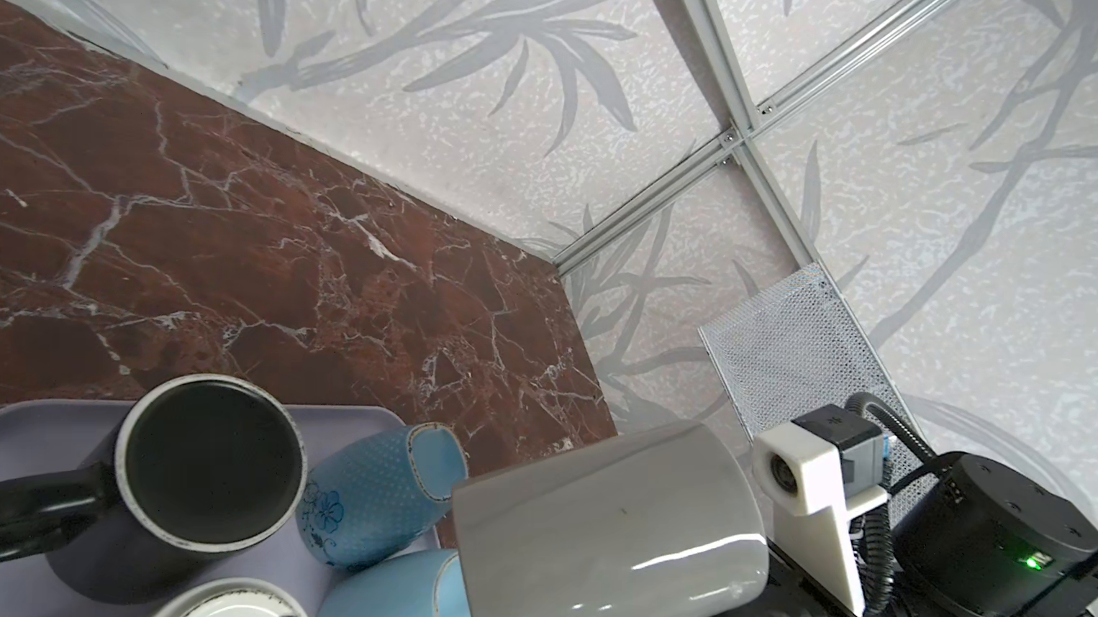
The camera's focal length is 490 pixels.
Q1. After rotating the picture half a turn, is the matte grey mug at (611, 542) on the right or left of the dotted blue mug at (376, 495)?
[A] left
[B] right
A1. [A]

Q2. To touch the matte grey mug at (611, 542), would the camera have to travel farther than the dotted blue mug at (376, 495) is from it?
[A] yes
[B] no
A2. [B]

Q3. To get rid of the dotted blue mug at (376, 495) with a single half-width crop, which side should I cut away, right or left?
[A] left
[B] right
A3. [A]

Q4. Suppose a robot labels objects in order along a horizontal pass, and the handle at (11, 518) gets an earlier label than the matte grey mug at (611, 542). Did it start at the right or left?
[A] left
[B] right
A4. [A]

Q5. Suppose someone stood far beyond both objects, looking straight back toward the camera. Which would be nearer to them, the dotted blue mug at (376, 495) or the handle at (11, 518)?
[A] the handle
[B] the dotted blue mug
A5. [B]

